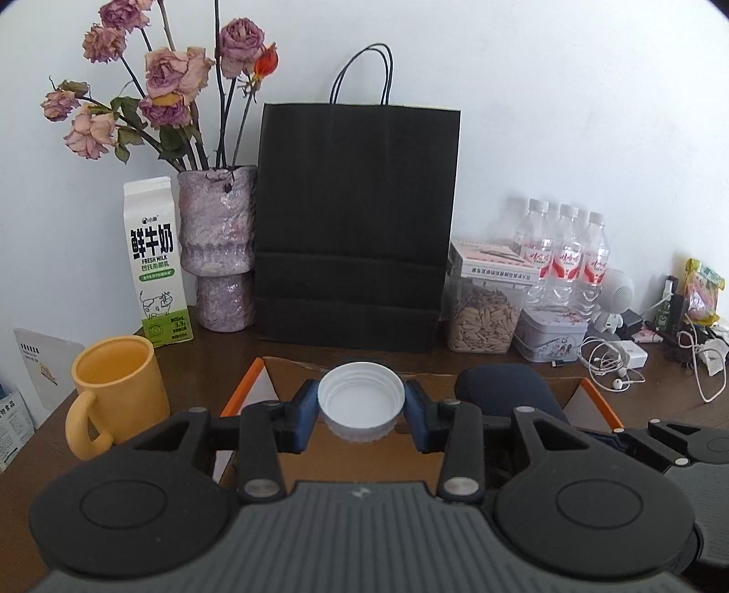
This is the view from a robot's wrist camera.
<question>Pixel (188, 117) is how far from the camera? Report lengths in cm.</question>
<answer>31.6 centimetres</answer>
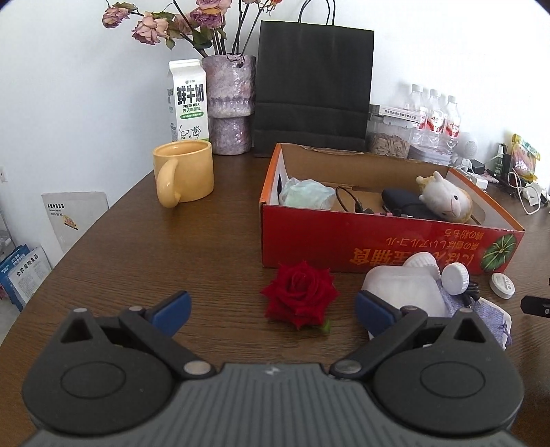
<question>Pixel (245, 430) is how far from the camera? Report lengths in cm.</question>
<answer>3.9 centimetres</answer>
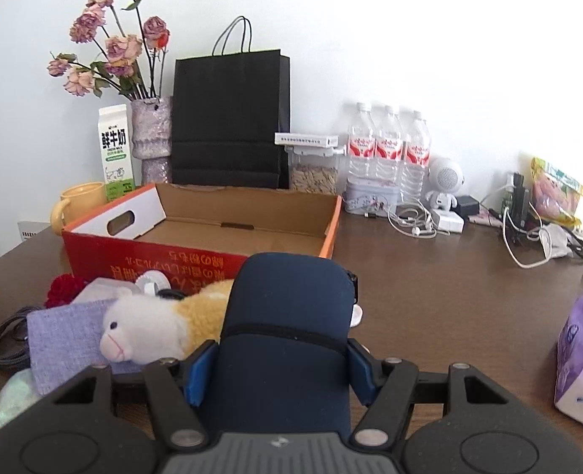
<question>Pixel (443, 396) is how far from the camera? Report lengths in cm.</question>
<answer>8.0 centimetres</answer>
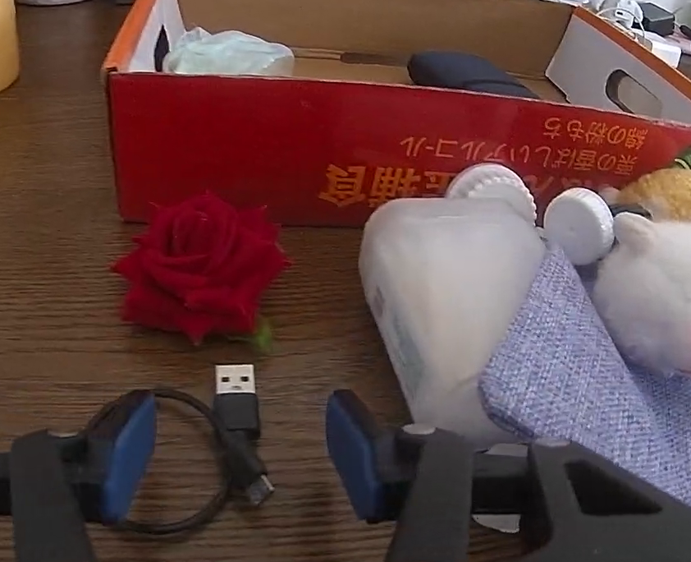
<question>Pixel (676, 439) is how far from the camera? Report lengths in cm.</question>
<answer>16.8 centimetres</answer>
